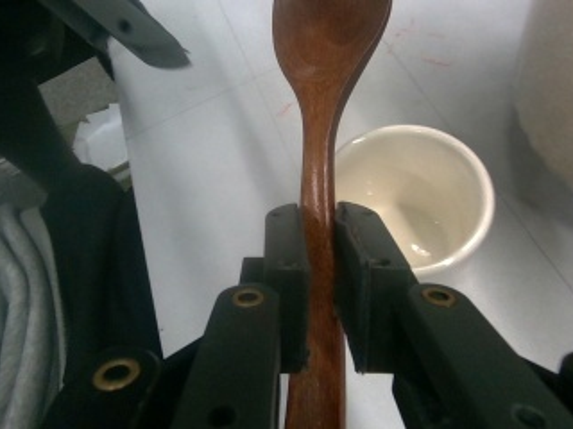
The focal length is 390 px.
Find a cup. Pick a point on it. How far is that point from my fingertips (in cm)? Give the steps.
Where the fingertips would meet: pixel (314, 236), depth ≈ 11.2 cm
Cup: pixel (419, 199), depth ≈ 19.3 cm
Forward = object depth - fingertip depth = 19.3 - 11.2 = 8.1 cm
Right of the fingertips ≈ 5.9 cm
Down from the fingertips ≈ -1.4 cm
Total distance = sqrt(forward^2 + right^2 + down^2) = sqrt(8.1^2 + 5.9^2 + (-1.4)^2) = 10.1 cm
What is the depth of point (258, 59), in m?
0.29
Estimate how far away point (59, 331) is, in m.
0.30
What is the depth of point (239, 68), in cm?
29.2
